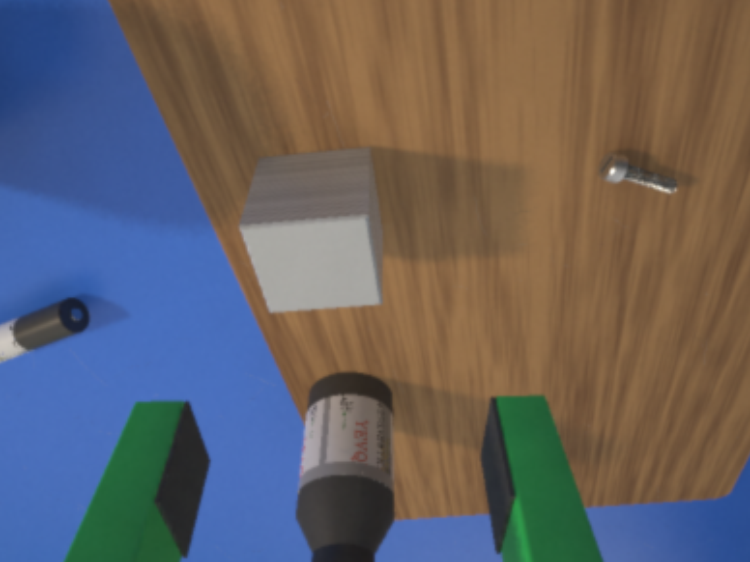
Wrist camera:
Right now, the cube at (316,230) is 9.1 cm from the gripper tips.
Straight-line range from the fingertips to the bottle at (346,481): 17.7 cm.
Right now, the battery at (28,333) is 23.1 cm from the gripper tips.
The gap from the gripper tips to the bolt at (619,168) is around 15.7 cm.
